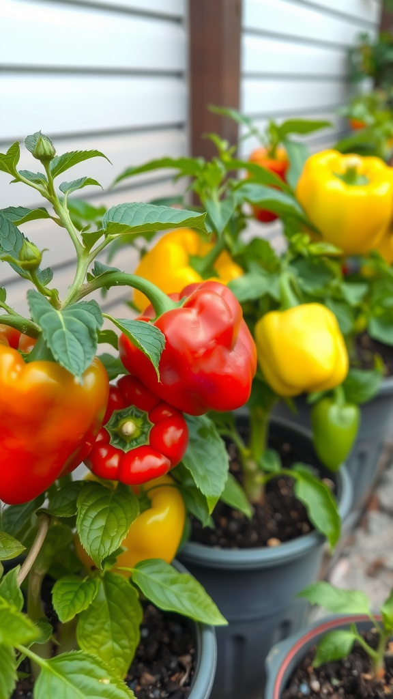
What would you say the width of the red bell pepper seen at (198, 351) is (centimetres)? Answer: roughly 8.8 centimetres
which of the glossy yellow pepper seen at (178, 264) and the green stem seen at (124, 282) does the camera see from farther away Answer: the glossy yellow pepper
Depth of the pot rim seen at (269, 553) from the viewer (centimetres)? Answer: roughly 75.8 centimetres
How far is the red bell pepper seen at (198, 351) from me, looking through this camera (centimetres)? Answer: roughly 52.6 centimetres
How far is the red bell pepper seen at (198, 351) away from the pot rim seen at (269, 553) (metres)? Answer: roughly 0.303 metres
